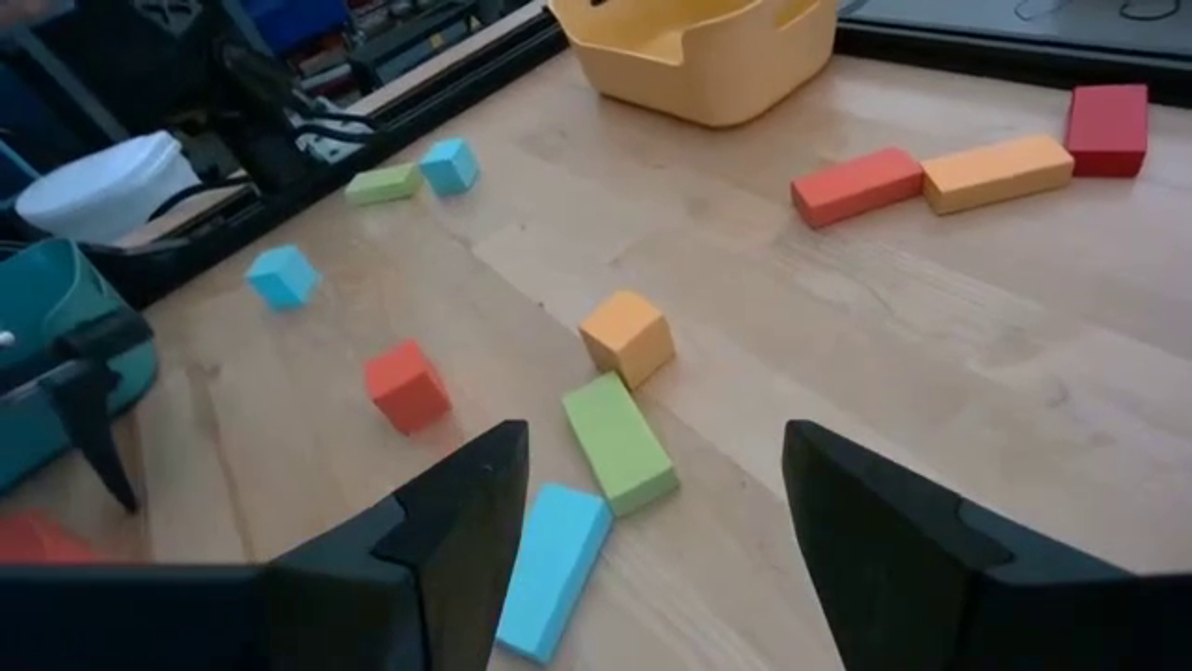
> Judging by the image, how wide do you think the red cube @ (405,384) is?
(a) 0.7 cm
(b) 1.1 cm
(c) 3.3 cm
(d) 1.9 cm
(c) 3.3 cm
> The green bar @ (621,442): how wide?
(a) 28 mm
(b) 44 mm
(a) 28 mm
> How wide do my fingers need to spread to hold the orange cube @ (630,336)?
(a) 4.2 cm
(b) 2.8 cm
(a) 4.2 cm
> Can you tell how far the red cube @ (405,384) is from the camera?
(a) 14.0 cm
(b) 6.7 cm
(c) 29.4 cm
(c) 29.4 cm
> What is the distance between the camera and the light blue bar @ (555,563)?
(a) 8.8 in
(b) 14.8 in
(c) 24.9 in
(a) 8.8 in
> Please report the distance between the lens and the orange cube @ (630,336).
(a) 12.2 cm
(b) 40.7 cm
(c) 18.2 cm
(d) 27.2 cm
(d) 27.2 cm
